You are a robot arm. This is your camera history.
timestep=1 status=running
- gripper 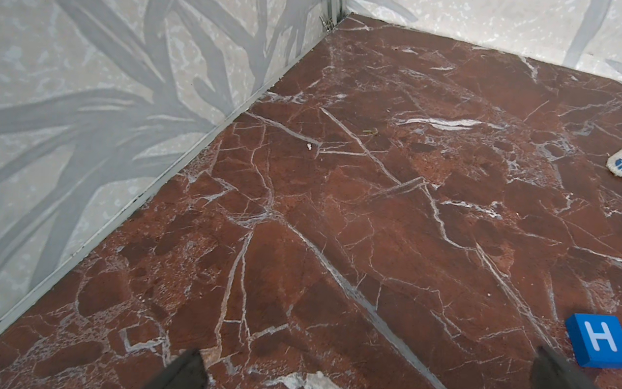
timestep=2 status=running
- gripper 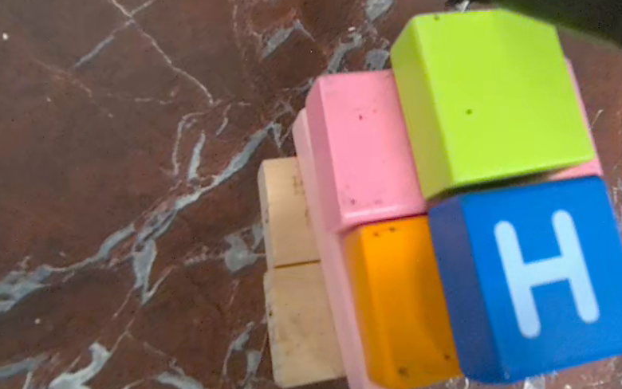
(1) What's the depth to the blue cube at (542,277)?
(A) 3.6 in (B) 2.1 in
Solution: A
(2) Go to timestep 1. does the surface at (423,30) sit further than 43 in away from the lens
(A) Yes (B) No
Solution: B
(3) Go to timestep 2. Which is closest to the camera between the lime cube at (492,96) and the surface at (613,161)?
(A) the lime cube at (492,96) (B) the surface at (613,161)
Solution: A
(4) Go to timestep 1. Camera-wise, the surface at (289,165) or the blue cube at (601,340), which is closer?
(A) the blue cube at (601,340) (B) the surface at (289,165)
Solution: A
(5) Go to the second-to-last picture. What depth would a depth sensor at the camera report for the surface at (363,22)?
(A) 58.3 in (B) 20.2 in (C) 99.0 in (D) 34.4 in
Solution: B
